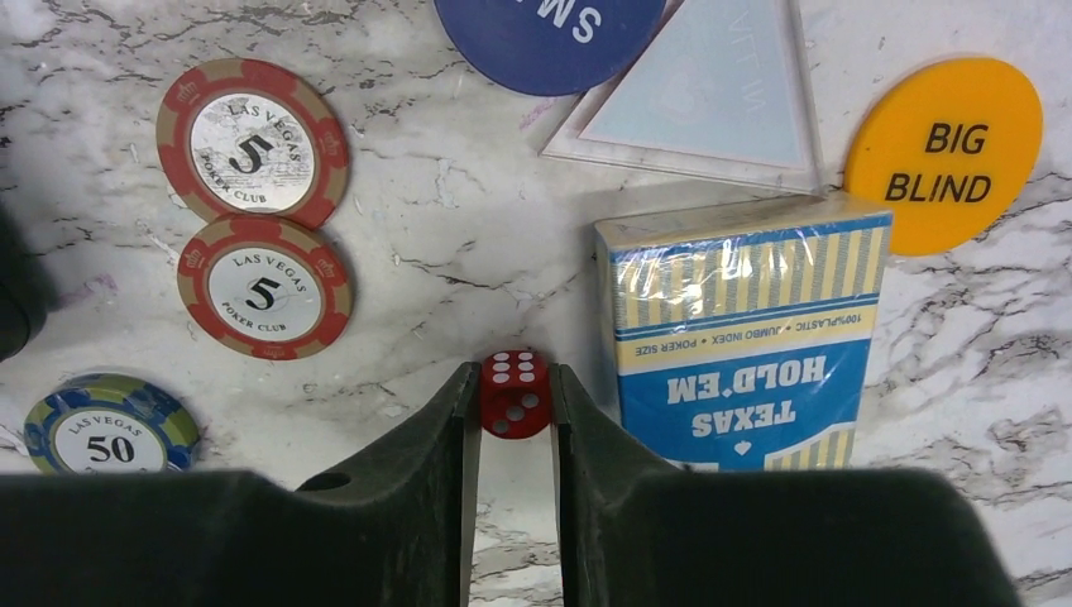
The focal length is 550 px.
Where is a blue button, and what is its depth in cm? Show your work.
Location: (551, 33)
Edges: (456, 48), (642, 48)
Apparent span = 642 − 456 = 186 px
Real span ≈ 3.8 cm
Distance from the camera = focal length × real span / apparent span = 550 × 3.8 / 186 = 11.2 cm
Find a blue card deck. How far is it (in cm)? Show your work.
Location: (747, 329)
Edges: (608, 347), (874, 327)
Apparent span = √((874 − 608)² + (347 − 327)²) = 267 px
Real span ≈ 6.6 cm
Distance from the camera = focal length × real span / apparent span = 550 × 6.6 / 267 = 13.6 cm
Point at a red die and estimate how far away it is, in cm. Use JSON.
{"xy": [513, 393], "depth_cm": 13.3}
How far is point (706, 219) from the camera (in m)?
0.129
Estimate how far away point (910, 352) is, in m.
0.164
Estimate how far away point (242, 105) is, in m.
0.116
